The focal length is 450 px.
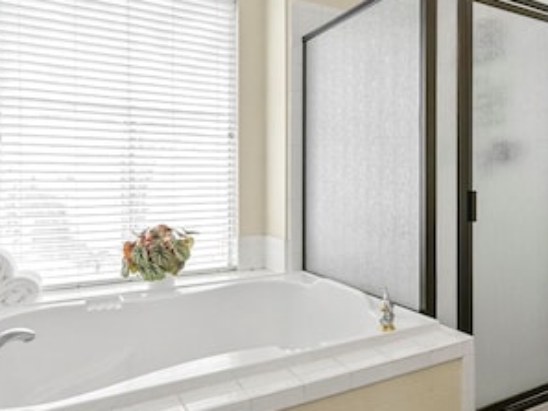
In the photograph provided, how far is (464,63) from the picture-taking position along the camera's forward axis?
166cm

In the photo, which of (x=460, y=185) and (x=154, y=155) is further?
(x=154, y=155)

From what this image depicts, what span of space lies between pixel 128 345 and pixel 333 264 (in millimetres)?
1005

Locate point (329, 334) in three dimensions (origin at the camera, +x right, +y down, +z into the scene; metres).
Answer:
(0.27, 0.58, 2.10)

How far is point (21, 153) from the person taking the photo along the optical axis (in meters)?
2.31

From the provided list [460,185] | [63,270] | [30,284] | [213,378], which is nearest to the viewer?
[213,378]

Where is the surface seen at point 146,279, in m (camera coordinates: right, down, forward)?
(-0.58, 0.34, 2.29)

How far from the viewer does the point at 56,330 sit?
2.04 meters

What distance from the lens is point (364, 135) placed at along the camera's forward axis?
2.01m

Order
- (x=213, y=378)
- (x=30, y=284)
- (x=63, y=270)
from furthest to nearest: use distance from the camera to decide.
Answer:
(x=63, y=270) → (x=30, y=284) → (x=213, y=378)

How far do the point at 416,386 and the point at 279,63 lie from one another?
6.01 feet

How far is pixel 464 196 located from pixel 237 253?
4.75ft

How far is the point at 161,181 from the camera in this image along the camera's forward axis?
2594 millimetres

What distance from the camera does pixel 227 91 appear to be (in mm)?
2710

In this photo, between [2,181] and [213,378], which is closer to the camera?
[213,378]

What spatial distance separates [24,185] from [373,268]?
170 centimetres

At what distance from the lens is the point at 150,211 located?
8.47 feet

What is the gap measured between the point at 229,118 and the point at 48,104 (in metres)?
0.92

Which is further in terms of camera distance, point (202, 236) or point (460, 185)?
point (202, 236)

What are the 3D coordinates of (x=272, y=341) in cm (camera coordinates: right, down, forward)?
(2, 68, 234)

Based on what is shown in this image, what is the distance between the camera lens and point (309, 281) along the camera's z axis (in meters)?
2.34

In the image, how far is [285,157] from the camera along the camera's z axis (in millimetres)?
2531

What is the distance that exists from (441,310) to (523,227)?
1.88 feet
